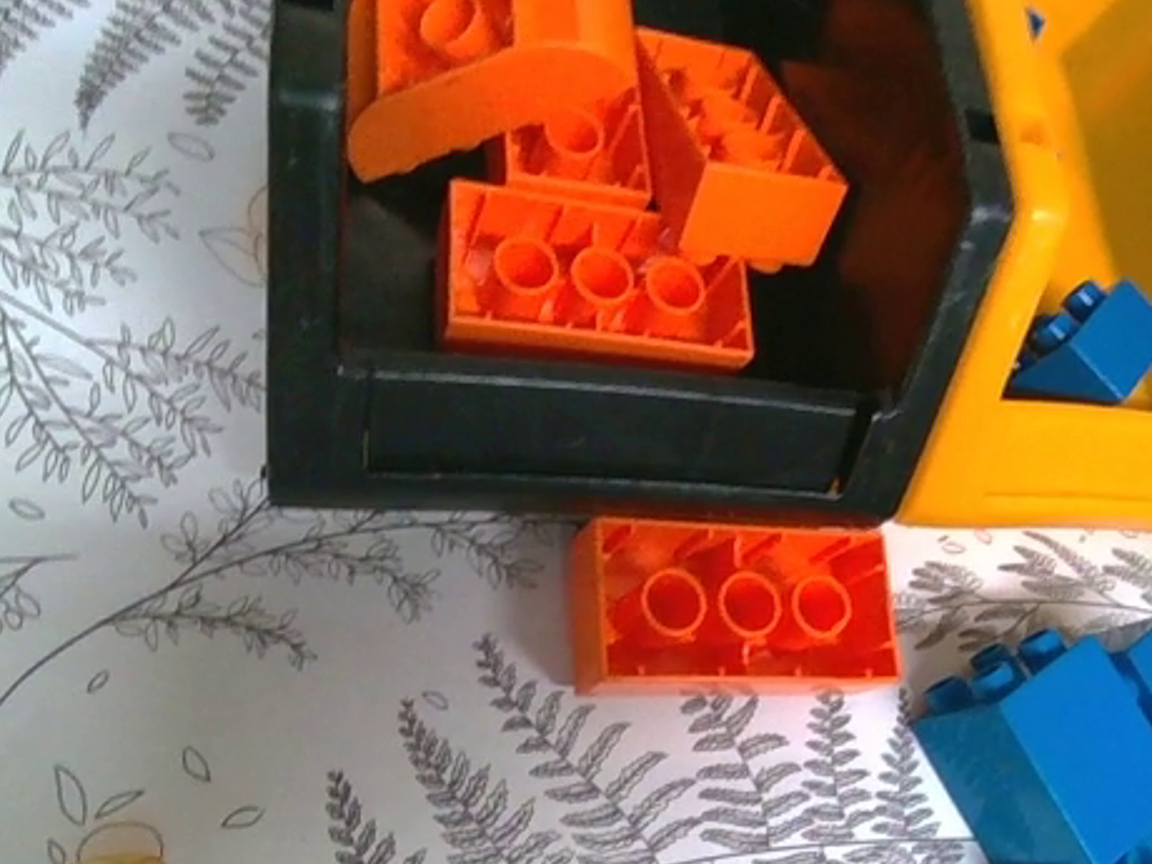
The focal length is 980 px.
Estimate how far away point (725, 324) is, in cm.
20.8
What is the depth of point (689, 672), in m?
0.185
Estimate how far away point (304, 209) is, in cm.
13.5
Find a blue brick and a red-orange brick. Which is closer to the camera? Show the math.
Blue brick: at (1100, 341), depth ≈ 22.8 cm
Red-orange brick: at (732, 607), depth ≈ 19.6 cm
Comparison: 19.6 < 22.8
Closer to the camera: red-orange brick
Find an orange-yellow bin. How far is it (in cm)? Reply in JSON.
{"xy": [1138, 449], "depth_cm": 21.1}
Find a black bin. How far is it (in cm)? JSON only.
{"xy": [587, 424], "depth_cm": 17.0}
